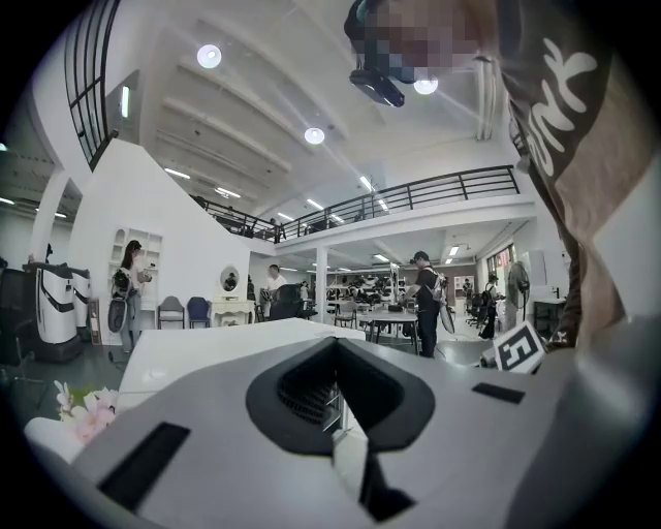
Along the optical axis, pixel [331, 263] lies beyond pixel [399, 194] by 1.66 metres.
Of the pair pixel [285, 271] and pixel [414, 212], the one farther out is pixel [285, 271].
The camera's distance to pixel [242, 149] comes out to 4.05 metres.
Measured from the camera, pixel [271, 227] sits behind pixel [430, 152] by 2.10 metres.
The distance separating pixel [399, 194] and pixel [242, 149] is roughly 5.11 metres.
